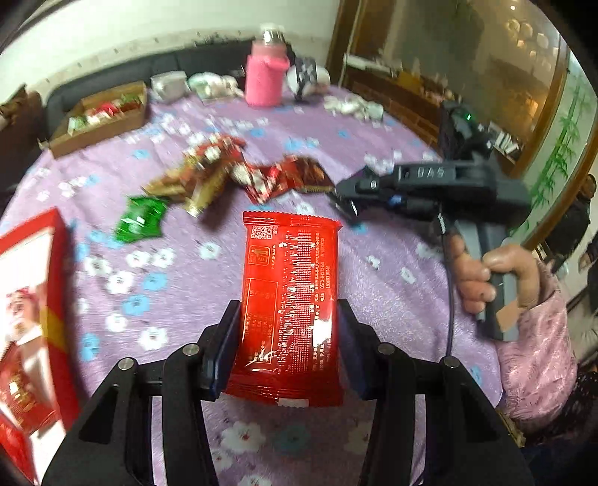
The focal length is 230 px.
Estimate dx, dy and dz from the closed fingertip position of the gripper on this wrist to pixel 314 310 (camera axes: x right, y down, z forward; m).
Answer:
(0.014, -0.003, -0.020)

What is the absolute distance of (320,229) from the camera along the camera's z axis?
0.434ft

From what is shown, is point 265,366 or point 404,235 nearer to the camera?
point 265,366

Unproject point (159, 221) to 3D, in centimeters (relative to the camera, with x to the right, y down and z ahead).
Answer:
(-12.2, -2.3, 19.6)

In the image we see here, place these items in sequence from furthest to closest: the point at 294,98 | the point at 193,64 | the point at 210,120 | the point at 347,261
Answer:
1. the point at 193,64
2. the point at 294,98
3. the point at 210,120
4. the point at 347,261

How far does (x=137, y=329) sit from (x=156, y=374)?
0.10 m

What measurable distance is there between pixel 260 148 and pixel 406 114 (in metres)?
1.04

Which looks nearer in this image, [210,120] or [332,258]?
[332,258]

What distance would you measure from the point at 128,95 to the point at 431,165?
0.72 meters

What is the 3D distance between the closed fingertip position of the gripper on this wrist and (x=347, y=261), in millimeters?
92

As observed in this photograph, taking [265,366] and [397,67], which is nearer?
[265,366]

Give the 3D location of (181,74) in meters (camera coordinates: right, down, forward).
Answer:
(-0.260, -0.416, 0.401)

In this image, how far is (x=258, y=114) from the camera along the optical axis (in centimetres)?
39.5

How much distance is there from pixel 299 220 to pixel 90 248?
0.20 meters

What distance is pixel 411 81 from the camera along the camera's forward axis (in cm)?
98.7

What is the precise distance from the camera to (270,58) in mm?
339

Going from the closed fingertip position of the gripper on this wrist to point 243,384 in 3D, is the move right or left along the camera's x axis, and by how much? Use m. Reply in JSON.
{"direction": "left", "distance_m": 0.021}

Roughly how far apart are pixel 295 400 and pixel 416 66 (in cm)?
183.3

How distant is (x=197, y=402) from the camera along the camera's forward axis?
5.5 centimetres

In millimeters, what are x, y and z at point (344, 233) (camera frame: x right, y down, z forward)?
(56, -12, 225)

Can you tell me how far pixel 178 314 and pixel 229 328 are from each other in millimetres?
81

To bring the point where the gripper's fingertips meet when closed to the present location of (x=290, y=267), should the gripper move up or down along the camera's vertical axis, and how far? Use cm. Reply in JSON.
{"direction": "up", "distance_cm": 2.3}

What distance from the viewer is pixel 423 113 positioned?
2.751ft

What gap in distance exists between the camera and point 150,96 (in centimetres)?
42.6

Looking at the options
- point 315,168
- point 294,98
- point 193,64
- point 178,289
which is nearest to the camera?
point 178,289

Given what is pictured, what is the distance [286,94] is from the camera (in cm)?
52.9

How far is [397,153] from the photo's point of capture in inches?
14.89
